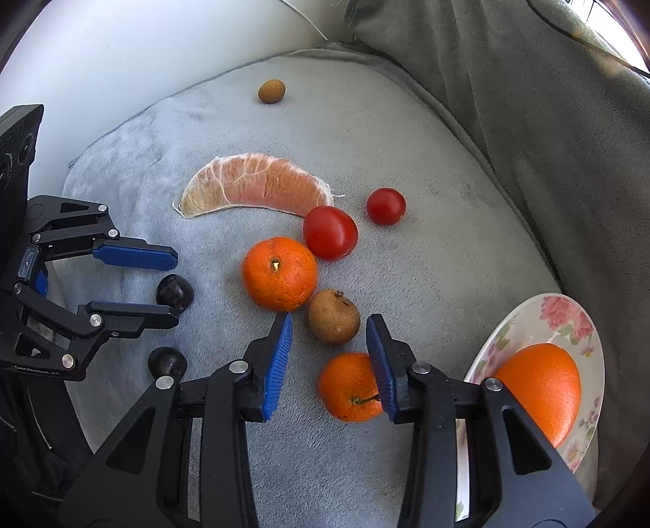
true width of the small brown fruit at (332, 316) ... 1 in
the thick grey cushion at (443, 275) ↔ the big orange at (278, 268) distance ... 4 in
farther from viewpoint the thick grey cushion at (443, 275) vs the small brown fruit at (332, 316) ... The thick grey cushion
